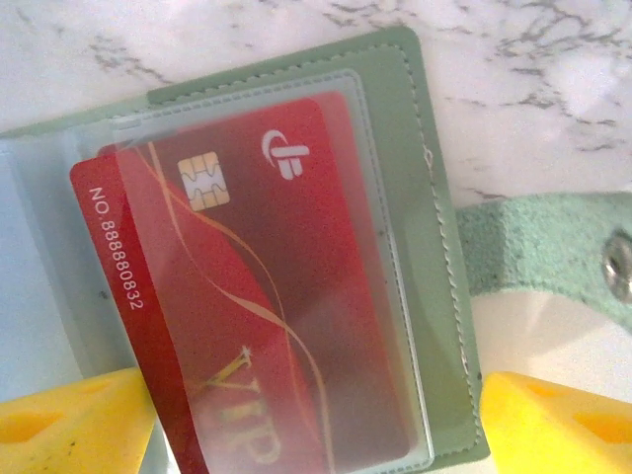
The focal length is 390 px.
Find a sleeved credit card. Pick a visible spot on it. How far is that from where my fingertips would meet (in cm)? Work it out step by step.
Where the fingertips would meet: pixel (318, 390), depth: about 9.3 cm
Sleeved credit card: pixel (222, 232), depth: about 8.1 cm
Ahead = object depth - fingertip depth = 8.1 - 9.3 = -1.2 cm
Right of the fingertips: about -2.0 cm
Down from the fingertips: about -3.8 cm
Total distance = sqrt(ahead^2 + right^2 + down^2) = sqrt((-1.2)^2 + (-2.0)^2 + (-3.8)^2) = 4.5 cm
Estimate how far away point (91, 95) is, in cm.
8.6
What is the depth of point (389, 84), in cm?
8.5
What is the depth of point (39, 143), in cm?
8.7
